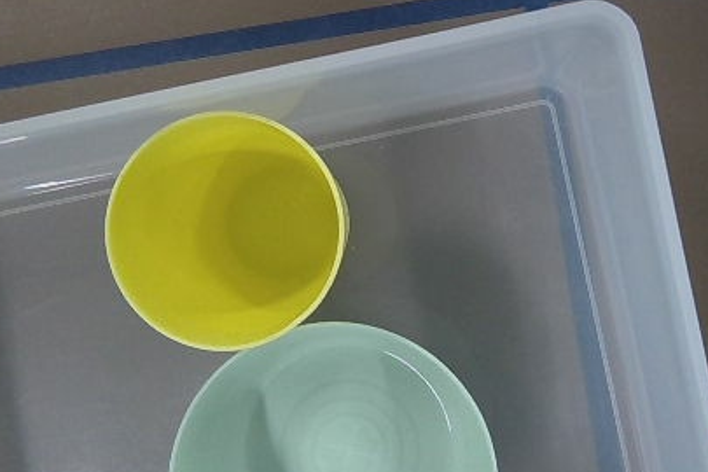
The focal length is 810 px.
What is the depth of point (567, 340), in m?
0.339
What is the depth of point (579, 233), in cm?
34.0
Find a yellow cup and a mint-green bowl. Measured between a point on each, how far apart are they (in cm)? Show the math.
Yellow cup: at (228, 224), depth ≈ 33.2 cm
Mint-green bowl: at (333, 469), depth ≈ 33.2 cm
Offset in the image plane ≈ 10.9 cm
Depth offset = 33.2 - 33.2 = 0.0 cm
Total distance = sqrt(offset in the image plane^2 + depth offset^2) = sqrt(10.9^2 + 0.0^2) = 10.9 cm
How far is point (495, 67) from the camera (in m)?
0.298
